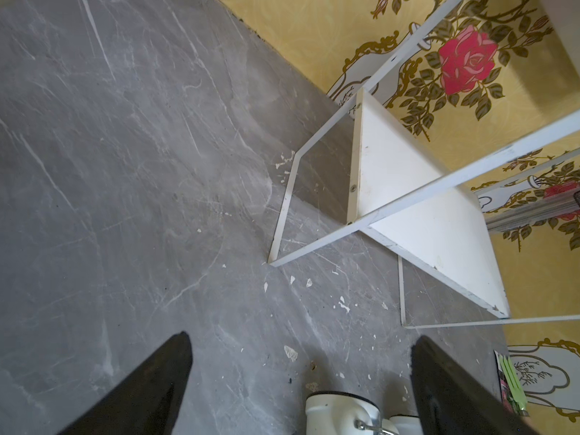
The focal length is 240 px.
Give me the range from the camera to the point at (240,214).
about 33.4 cm

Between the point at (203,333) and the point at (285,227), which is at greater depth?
the point at (285,227)

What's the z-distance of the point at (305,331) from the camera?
about 32.8 cm

